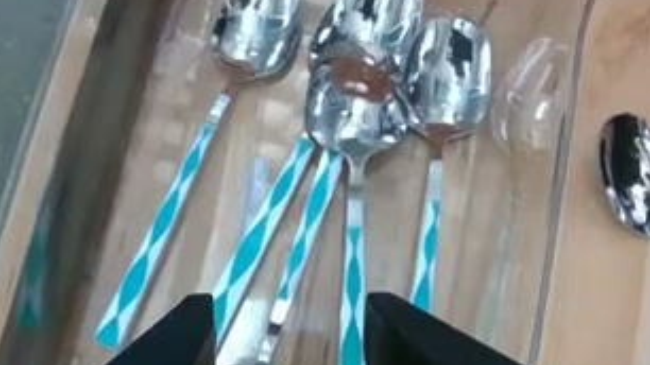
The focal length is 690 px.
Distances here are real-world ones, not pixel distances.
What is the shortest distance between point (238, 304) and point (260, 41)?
113 mm

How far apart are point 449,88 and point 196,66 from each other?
4.32 inches

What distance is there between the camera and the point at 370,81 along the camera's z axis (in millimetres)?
291

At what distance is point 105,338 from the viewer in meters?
0.269

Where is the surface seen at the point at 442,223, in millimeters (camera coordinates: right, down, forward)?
(48, 18, 297)

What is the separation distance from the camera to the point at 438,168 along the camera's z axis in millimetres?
300

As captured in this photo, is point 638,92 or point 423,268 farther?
point 638,92

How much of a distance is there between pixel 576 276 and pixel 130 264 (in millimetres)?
184

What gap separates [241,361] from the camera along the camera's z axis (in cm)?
27.0

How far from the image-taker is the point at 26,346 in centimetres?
26.2

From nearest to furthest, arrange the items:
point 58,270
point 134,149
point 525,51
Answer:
point 58,270 → point 134,149 → point 525,51

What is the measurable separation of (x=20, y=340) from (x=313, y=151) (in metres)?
0.142

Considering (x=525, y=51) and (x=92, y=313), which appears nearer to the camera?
(x=92, y=313)

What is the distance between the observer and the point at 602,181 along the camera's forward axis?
30.6 cm

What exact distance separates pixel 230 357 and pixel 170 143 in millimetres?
96

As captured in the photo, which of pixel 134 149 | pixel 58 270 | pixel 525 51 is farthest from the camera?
pixel 525 51

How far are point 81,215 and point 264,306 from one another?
8.7 cm

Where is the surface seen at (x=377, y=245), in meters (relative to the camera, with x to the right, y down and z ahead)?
(0.020, 0.026, 0.287)

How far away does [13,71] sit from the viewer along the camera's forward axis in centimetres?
116.8

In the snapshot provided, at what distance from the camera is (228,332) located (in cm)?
27.0

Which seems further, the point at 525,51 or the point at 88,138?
the point at 525,51

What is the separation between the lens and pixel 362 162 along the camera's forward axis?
0.283 meters

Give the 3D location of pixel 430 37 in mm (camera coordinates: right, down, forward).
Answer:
(42, -60, 296)
